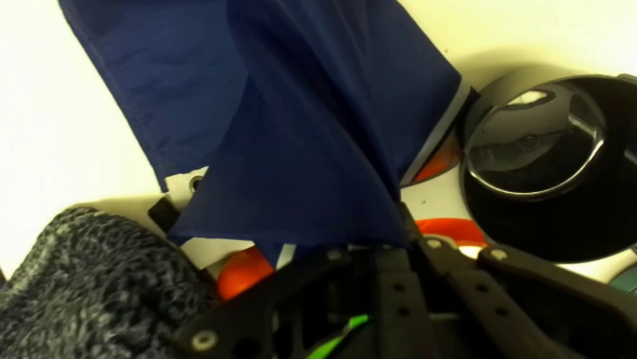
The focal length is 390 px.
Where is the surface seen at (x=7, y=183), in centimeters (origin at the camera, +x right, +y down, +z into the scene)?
(-34.5, 0.4, 42.9)

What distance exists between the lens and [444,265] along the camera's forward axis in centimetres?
11.5

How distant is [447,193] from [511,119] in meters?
0.076

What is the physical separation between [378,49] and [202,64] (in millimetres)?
150

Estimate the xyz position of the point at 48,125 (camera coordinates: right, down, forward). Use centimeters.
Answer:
(-27.1, -5.4, 39.0)

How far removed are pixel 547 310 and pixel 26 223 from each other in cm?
52.2

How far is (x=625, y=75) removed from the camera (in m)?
0.267

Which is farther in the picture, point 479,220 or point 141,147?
point 141,147

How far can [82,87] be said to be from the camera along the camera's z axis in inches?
14.44

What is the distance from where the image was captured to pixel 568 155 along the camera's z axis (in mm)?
282

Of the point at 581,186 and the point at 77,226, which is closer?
the point at 581,186

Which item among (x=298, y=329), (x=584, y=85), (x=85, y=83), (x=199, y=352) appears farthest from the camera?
(x=85, y=83)

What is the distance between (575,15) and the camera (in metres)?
0.265

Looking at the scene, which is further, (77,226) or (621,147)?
(77,226)

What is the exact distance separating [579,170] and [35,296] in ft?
1.642

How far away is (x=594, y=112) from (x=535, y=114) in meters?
0.035

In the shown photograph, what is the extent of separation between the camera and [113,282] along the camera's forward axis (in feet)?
1.088

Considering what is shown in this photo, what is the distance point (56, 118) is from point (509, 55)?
0.412 metres

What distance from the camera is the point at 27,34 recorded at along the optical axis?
1.179 feet

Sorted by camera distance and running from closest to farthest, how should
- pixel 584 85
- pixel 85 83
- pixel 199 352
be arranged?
pixel 199 352
pixel 584 85
pixel 85 83

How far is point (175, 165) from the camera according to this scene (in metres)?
0.373

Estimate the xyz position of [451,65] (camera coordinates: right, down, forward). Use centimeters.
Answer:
(9.6, -8.2, 28.4)

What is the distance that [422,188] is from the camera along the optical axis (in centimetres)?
32.7
